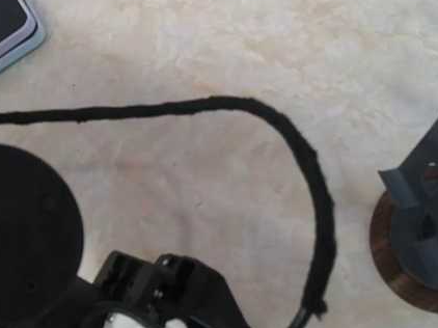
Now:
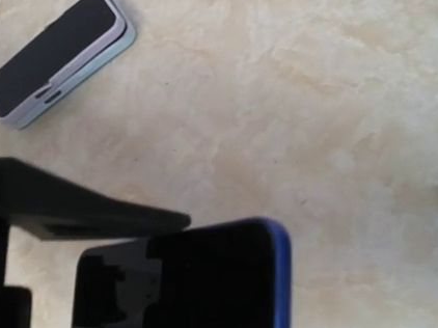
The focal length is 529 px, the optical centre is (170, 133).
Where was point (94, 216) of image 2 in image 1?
moved
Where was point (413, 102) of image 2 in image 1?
[306, 114]
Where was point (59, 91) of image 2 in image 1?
out of view
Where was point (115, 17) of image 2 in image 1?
[26, 16]
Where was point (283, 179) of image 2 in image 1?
[181, 182]
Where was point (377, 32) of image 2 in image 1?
[276, 47]
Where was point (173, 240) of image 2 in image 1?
moved
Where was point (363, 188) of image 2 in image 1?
[255, 193]
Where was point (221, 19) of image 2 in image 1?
[130, 25]
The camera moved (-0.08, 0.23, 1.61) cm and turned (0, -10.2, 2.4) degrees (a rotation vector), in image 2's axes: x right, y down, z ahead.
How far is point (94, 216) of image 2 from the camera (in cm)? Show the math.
Same point in image 1: it moved, so can't triangulate
Depth by eye: about 20.3 cm
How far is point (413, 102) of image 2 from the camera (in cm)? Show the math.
Same point in image 1: (306, 114)
Lens distortion: too large to triangulate
Depth by eye: about 33.0 cm
